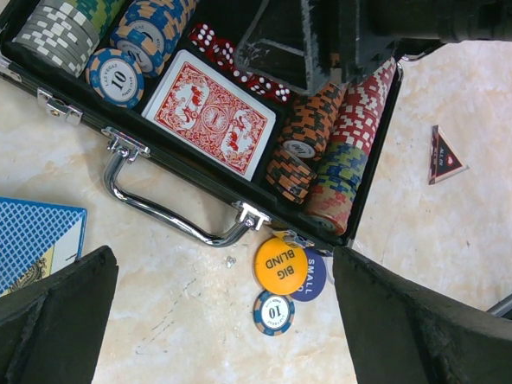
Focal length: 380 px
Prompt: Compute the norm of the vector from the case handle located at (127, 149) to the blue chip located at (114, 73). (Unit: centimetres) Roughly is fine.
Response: The straight-line distance between the case handle located at (127, 149) and the blue chip located at (114, 73) is 5 cm.

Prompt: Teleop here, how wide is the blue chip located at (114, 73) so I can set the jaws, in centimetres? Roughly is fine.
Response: The breadth of the blue chip located at (114, 73) is about 4 cm.

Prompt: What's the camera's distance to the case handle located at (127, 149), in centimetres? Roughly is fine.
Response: From the lens, the case handle located at (127, 149) is about 24 cm away.

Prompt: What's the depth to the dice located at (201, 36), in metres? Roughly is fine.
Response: Along the camera's viewing axis, the dice located at (201, 36) is 0.28 m out.

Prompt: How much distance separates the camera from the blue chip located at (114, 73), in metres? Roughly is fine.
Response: From the lens, the blue chip located at (114, 73) is about 0.25 m away.

